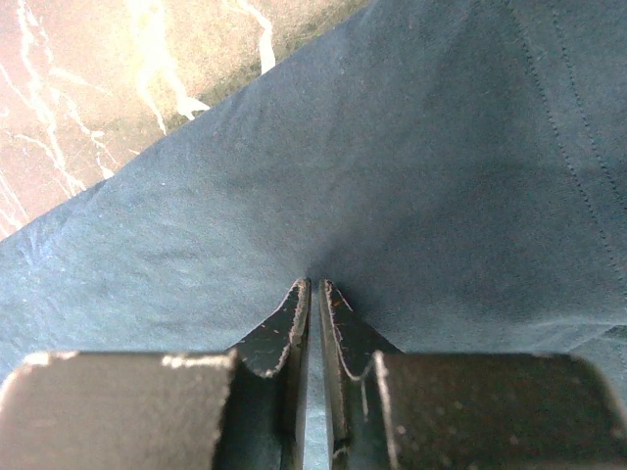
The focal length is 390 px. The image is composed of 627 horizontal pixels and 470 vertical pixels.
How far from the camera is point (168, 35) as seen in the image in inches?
5.58

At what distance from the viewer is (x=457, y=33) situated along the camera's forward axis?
101 millimetres

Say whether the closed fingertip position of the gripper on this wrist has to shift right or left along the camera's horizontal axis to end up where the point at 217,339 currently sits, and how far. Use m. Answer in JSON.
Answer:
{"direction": "left", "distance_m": 0.043}

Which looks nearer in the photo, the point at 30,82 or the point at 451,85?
the point at 451,85

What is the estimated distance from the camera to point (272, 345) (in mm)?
86

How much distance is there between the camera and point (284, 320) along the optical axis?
0.337ft

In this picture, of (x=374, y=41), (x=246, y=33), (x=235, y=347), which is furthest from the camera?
(x=246, y=33)

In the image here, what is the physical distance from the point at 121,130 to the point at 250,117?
0.229ft

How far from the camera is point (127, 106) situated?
0.158 metres

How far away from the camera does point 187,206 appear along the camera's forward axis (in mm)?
148

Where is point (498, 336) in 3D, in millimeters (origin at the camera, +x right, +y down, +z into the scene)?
(59, 32, 124)

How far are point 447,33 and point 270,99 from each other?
0.056 meters

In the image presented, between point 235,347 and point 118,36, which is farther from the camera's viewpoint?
point 118,36

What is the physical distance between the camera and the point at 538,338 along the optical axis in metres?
0.120

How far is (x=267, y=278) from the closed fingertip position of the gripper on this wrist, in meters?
0.018

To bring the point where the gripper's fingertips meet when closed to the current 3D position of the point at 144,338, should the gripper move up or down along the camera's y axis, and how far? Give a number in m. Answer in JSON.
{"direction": "down", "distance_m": 0.028}

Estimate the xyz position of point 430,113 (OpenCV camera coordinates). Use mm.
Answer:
(33, -36, 110)

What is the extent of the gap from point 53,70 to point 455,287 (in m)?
0.187

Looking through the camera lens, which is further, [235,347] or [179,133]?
[179,133]

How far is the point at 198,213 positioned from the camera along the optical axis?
0.484ft

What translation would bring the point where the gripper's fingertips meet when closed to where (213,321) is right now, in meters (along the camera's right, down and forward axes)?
(-0.044, 0.017, 0.018)

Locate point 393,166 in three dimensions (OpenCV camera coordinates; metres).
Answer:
(0.024, -0.022, 0.119)

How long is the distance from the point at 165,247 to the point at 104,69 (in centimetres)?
7.7

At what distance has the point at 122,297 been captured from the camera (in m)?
0.177

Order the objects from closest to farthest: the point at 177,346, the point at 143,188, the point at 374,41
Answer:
the point at 374,41
the point at 143,188
the point at 177,346

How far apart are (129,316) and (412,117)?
0.154 m

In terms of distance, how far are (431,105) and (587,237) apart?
57 mm
